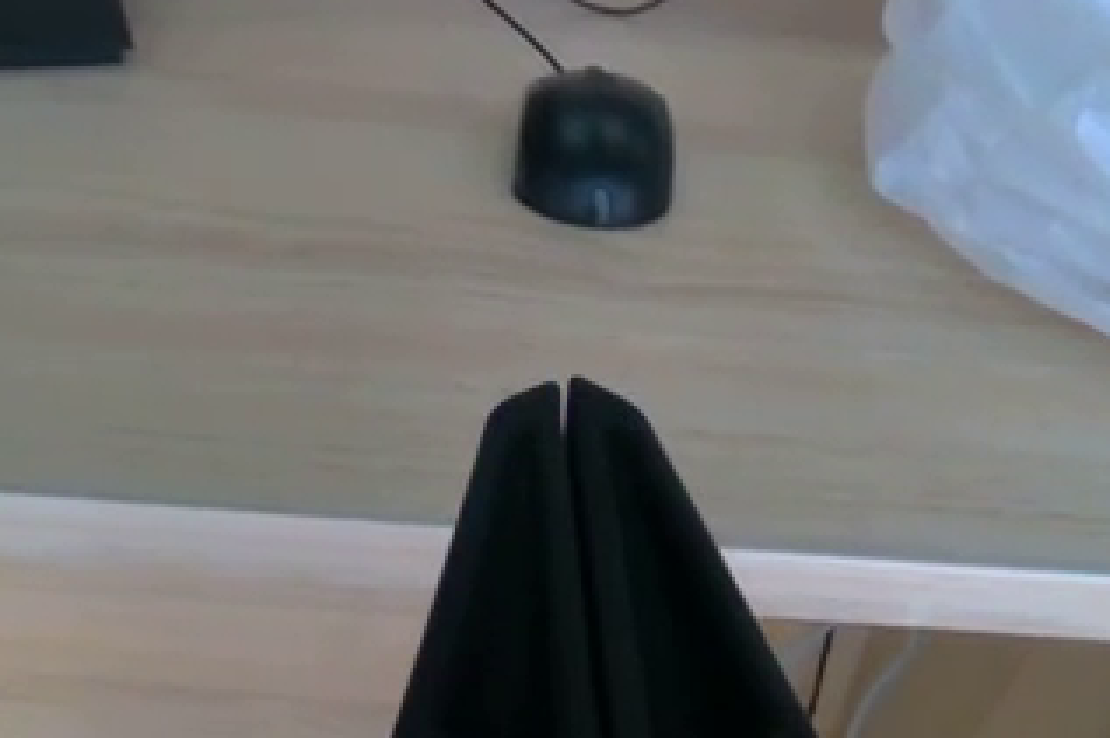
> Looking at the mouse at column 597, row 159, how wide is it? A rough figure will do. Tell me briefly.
Around 5 centimeters, I'd say.
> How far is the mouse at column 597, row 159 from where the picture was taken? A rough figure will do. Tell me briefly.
Roughly 36 centimeters from the viewpoint.
